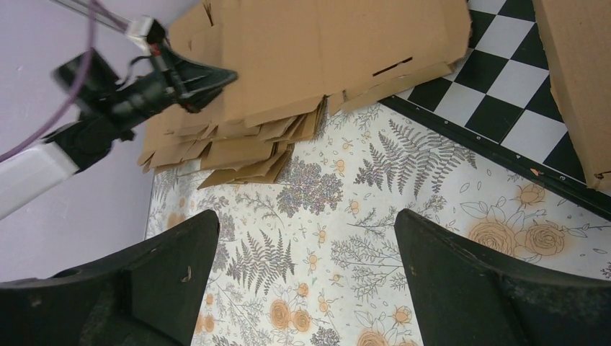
### I want to know the distance between the gripper fingertips and the plain brown cardboard paper box at 573,21. (in cm)
23.4 cm

